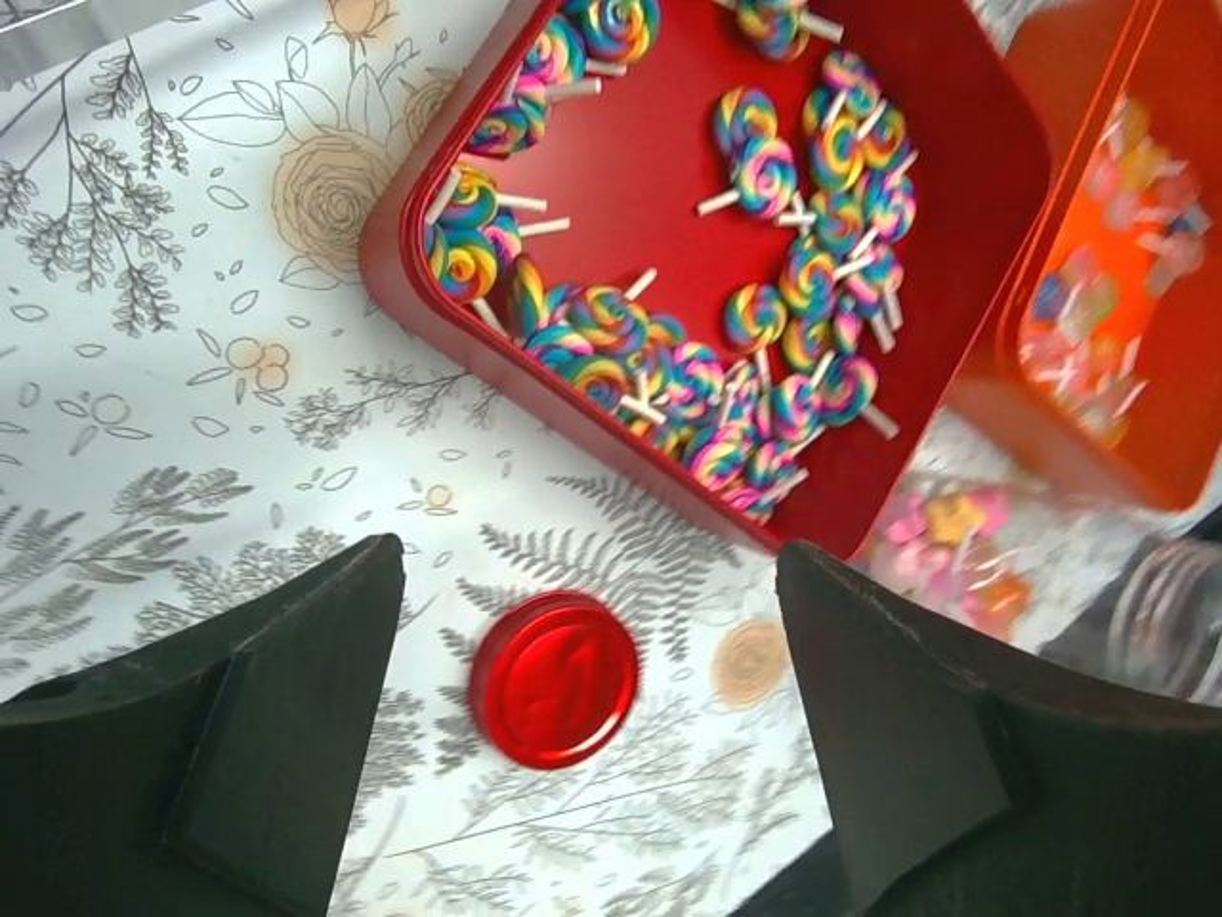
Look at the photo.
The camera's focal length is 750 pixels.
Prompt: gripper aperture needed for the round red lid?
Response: approximately 0.059 m

